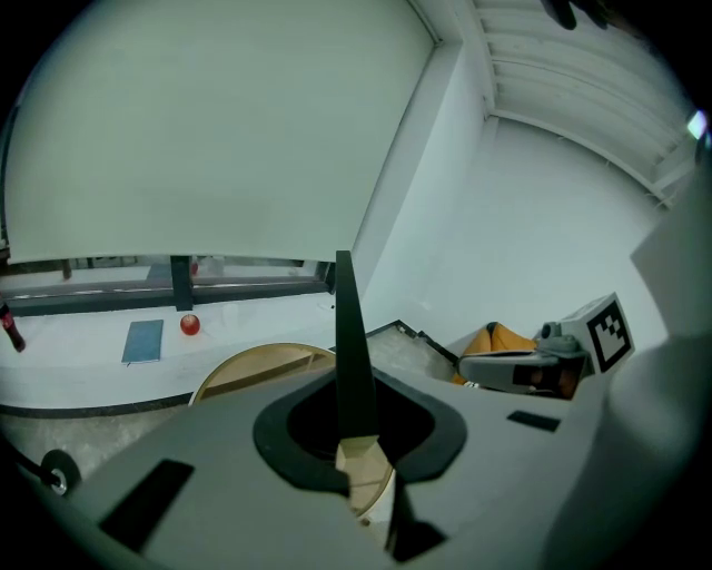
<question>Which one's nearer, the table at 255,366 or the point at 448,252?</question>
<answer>The table at 255,366.</answer>
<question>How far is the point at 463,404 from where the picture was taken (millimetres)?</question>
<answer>~52 millimetres.</answer>
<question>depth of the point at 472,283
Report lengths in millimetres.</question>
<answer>~1488 millimetres.</answer>
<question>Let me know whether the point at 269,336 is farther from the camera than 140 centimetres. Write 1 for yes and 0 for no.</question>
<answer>0</answer>
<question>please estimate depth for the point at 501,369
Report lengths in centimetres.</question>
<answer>~12.1 centimetres.</answer>
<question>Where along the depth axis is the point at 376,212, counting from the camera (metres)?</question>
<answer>~0.951 metres.</answer>
